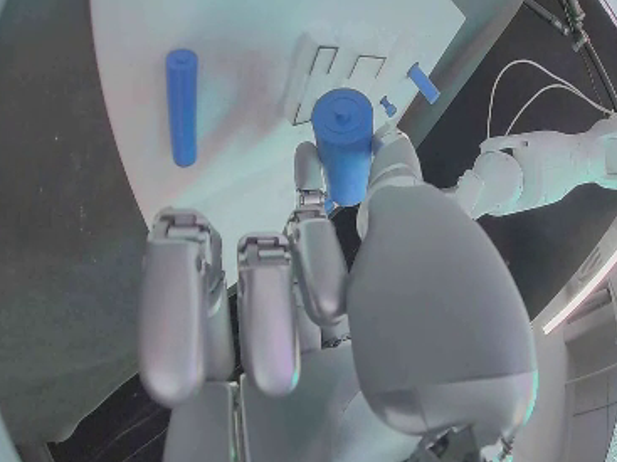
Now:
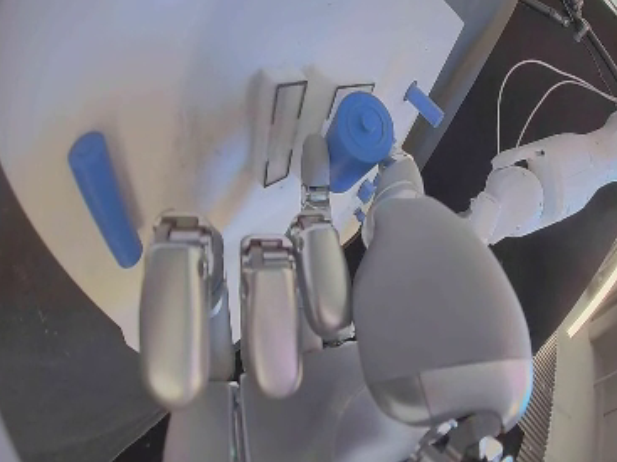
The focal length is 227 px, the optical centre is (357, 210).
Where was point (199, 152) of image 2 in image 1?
[251, 85]
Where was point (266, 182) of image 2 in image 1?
[295, 121]
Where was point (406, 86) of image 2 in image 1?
[408, 65]
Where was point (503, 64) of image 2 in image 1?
[501, 60]
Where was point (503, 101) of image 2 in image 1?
[497, 93]
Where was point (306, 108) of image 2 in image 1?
[334, 67]
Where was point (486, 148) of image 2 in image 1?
[478, 133]
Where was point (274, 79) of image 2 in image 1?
[316, 41]
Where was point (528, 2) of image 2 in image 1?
[532, 6]
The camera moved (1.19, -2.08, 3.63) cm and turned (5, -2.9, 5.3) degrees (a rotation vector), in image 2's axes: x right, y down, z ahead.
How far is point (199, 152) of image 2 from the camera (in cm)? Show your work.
In image 1: (251, 85)
Lens distortion: too large to triangulate
Estimated depth ≈ 8.8 cm
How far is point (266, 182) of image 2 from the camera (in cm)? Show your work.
In image 1: (295, 121)
Lens distortion: too large to triangulate
Estimated depth ≈ 12.7 cm
